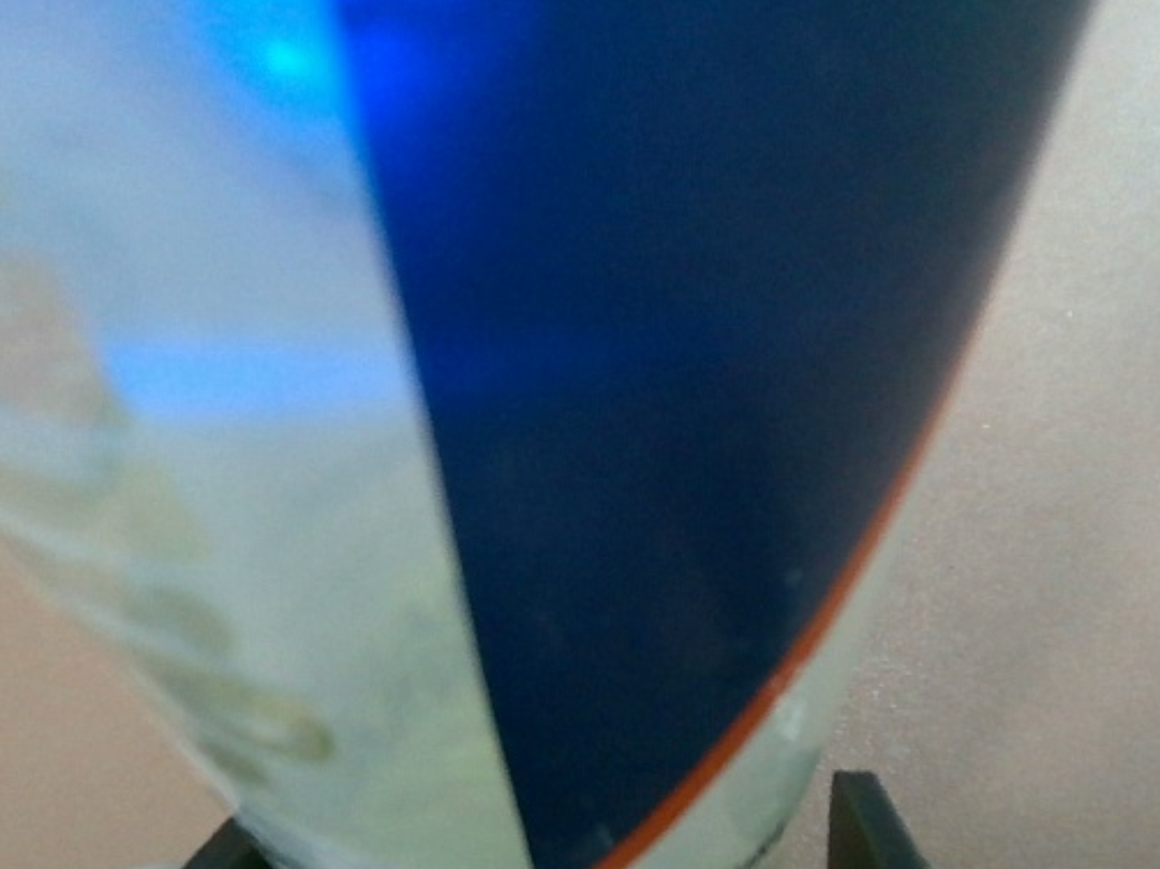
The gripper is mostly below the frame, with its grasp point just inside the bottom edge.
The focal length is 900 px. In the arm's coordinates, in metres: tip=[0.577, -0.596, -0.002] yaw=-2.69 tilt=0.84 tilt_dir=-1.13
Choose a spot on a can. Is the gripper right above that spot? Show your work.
Can: pixel (650, 394)
Going straight down, the gripper lands at: (579, 831)
Gap right in the image ≈ 0.012 m
Gap up in the image ≈ -0.005 m, ignoring height (the point only appears above the landing spot because of the viewpoint)
Image right, in the arm's axes = (cos(yaw), sin(yaw)) = (cos(-2.69), sin(-2.69)) = (-0.900, -0.436)
Image up, in the arm's axes = (-sin(yaw), cos(yaw)) = (0.436, -0.900)
Move = gap right × image right + gap up × image up = 0.012 × (-0.900, -0.436) + (-0.005) × (0.436, -0.900) = (-0.013, -0.001) m
Goal = tip + move = (0.577, -0.596) + (-0.013, -0.001) = (0.564, -0.597) m
Distance to move = √((-0.013)² + (-0.001)²) = 0.013 m
Lined up (within 0.02 m)? 0.013 < 0.02, so yes
